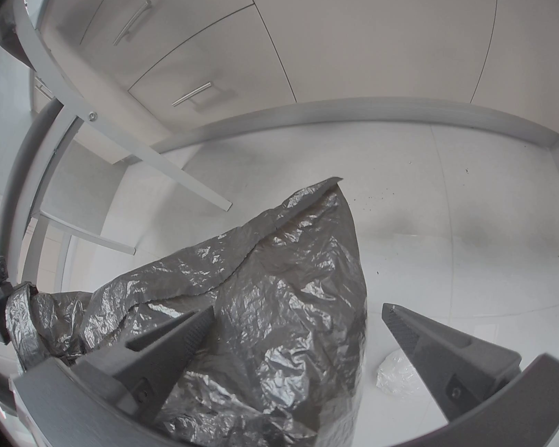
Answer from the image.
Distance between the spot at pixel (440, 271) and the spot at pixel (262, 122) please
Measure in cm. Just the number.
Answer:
58.1
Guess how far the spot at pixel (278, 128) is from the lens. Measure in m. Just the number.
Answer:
0.504
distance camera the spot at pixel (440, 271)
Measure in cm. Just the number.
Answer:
23.8
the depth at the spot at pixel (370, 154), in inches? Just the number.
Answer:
14.3
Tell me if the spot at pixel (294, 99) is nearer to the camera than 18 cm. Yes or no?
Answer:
no
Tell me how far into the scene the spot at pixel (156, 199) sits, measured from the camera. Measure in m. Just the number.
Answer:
0.651
